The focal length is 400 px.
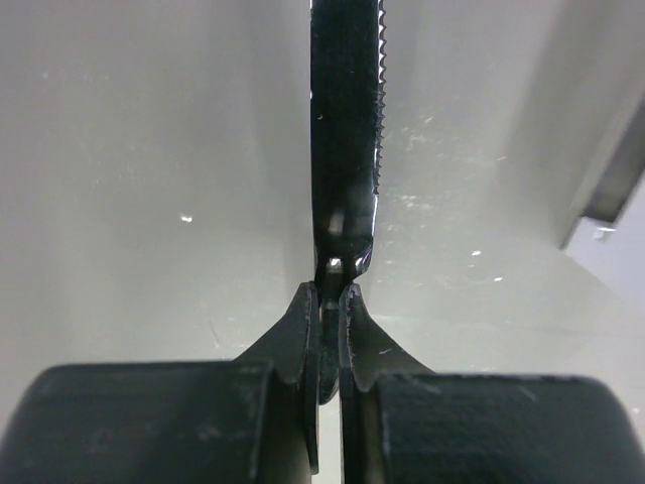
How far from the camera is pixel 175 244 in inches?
6.40

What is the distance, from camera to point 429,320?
0.199m

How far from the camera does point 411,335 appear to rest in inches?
7.95

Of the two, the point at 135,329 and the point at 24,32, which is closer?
the point at 24,32

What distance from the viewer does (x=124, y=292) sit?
0.170 m

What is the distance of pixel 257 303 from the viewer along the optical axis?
18.1cm

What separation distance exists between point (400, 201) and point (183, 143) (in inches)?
3.49

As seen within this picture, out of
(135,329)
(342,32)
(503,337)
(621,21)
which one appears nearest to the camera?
(342,32)

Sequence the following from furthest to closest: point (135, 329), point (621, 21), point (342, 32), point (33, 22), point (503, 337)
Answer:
1. point (503, 337)
2. point (135, 329)
3. point (621, 21)
4. point (33, 22)
5. point (342, 32)

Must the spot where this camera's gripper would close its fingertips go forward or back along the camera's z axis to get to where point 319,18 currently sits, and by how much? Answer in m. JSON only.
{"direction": "back", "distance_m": 0.054}

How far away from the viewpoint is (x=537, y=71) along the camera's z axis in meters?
0.148

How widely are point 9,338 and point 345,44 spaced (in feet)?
0.616

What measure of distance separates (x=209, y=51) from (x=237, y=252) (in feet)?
0.254

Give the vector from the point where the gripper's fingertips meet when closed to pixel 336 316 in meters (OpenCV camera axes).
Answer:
(0.001, 0.002, -0.035)

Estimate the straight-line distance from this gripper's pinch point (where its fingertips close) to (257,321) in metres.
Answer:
0.053

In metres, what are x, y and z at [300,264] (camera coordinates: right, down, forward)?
(-0.012, 0.010, 0.175)

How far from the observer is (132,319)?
0.579 ft

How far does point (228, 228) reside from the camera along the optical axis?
0.532 feet

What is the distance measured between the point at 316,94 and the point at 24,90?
0.340 feet

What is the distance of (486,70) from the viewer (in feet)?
0.478

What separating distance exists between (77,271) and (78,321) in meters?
0.026

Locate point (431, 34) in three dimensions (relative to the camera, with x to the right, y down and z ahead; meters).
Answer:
(0.037, -0.073, 0.138)

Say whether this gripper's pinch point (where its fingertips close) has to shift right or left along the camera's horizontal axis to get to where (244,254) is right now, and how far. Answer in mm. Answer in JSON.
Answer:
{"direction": "left", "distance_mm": 37}

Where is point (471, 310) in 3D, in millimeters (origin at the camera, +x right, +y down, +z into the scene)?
(73, 34, 199)

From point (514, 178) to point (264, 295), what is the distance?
0.121m

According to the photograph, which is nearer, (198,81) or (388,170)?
(198,81)

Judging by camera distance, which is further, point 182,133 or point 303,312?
point 182,133
